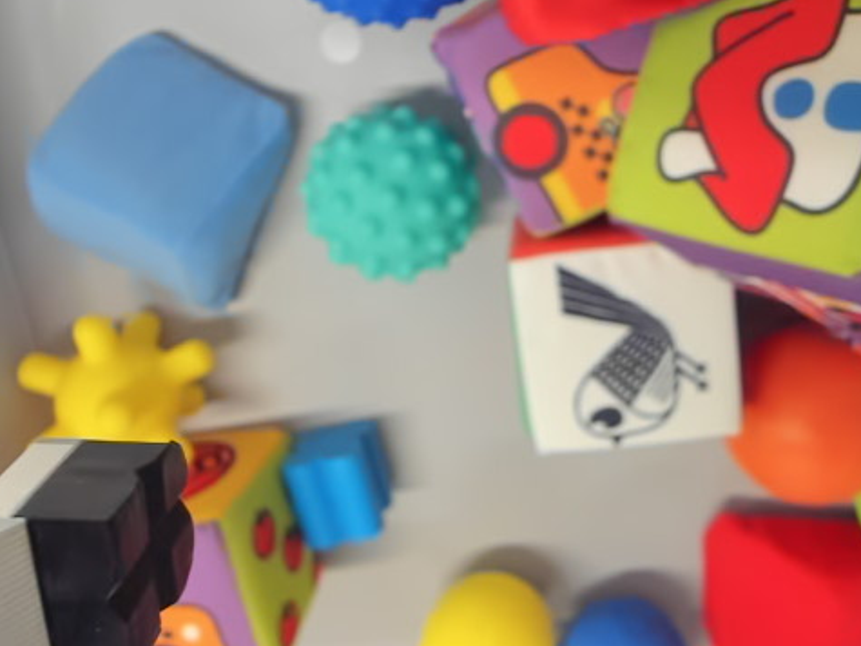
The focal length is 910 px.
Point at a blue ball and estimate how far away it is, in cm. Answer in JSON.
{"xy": [620, 632], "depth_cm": 41.0}
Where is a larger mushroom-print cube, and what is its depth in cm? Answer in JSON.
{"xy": [805, 118], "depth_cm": 22.3}
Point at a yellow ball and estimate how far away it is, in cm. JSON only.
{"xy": [488, 621], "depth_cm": 39.6}
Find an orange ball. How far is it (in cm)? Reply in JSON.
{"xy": [818, 414], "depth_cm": 34.4}
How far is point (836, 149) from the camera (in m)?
0.217
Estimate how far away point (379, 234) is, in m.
0.333
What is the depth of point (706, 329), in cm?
32.4
